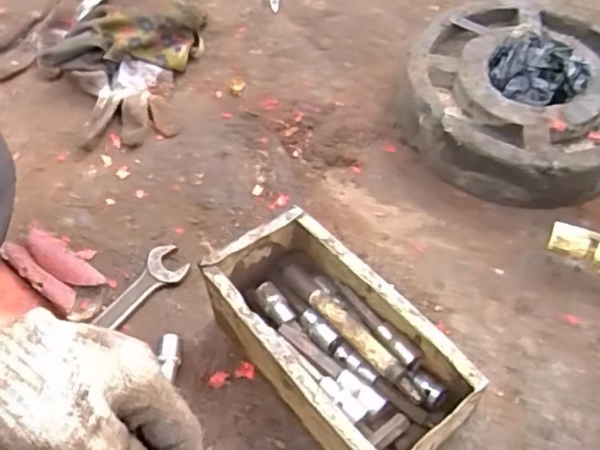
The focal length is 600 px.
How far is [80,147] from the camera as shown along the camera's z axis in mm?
638

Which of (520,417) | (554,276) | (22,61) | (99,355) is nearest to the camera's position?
(99,355)

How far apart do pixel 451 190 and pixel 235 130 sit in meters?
0.238

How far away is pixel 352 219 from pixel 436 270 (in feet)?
0.307

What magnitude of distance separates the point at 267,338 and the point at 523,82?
0.368 meters

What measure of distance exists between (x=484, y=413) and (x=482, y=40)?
0.380 meters

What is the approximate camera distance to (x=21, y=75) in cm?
69.7

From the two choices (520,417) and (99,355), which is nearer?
(99,355)

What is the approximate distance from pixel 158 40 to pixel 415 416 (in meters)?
0.494

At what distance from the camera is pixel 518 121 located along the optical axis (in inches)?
22.77

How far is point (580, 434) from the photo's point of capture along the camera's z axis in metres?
0.472

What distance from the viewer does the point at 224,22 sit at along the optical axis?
760 mm

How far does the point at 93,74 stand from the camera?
2.175 ft

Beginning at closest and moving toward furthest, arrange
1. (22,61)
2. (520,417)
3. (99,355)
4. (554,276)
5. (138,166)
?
(99,355)
(520,417)
(554,276)
(138,166)
(22,61)

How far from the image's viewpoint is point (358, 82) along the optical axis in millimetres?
694

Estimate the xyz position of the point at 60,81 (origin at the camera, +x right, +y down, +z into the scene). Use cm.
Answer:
(-27.9, -16.7, 69.4)

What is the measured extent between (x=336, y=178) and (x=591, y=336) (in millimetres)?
270

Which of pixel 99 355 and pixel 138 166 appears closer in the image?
pixel 99 355

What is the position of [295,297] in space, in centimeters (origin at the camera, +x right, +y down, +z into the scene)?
(-0.4, 6.0, 50.5)

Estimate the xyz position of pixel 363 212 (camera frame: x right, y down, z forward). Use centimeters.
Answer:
(6.2, -1.2, 59.6)

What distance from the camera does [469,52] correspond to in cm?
63.8

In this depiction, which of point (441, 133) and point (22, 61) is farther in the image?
point (22, 61)

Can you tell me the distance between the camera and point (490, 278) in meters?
0.551
